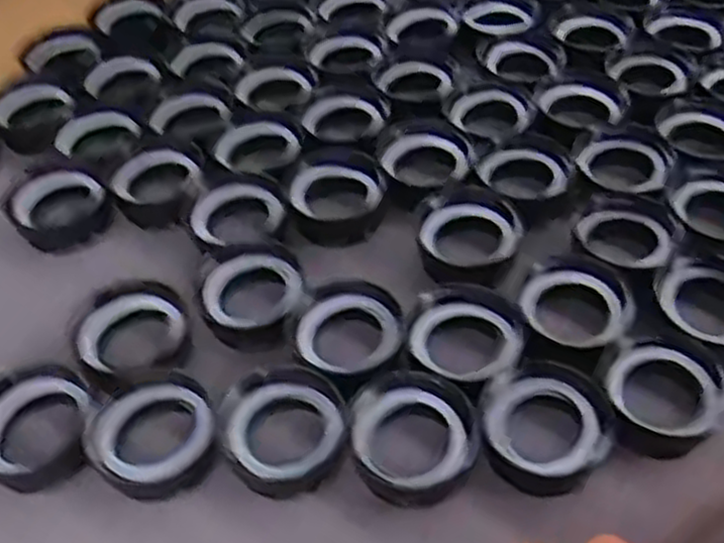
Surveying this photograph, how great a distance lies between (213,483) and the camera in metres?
0.437

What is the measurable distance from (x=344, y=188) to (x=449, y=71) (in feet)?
0.458

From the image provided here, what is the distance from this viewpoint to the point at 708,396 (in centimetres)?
43.1

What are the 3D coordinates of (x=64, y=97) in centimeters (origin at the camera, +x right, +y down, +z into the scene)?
(-24.1, -14.1, 65.0)

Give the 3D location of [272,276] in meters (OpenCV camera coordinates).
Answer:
(-0.059, 0.003, 0.520)

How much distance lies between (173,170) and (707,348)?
39.3cm

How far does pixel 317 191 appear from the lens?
59.4 centimetres

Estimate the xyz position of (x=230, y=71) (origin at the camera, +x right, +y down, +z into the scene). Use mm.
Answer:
(-108, -166, 658)

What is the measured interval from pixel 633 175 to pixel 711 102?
8.0 cm

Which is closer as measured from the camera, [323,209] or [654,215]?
[654,215]

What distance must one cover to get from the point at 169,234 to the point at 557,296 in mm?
276

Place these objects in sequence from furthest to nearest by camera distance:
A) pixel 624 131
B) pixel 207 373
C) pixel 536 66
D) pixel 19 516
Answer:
pixel 536 66, pixel 624 131, pixel 207 373, pixel 19 516

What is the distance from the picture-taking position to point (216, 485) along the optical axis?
43.6 cm

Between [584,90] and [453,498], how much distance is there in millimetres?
345

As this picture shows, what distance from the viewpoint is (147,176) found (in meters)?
0.603

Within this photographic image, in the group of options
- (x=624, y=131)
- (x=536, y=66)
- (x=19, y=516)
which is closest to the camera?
(x=19, y=516)

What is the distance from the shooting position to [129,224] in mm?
576

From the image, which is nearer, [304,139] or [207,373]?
[207,373]

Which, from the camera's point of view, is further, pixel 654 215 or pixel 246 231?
pixel 246 231

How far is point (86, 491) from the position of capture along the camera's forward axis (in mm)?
446

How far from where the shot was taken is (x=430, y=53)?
0.642 metres

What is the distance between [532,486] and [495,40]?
397 mm

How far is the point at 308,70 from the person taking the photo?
649 mm
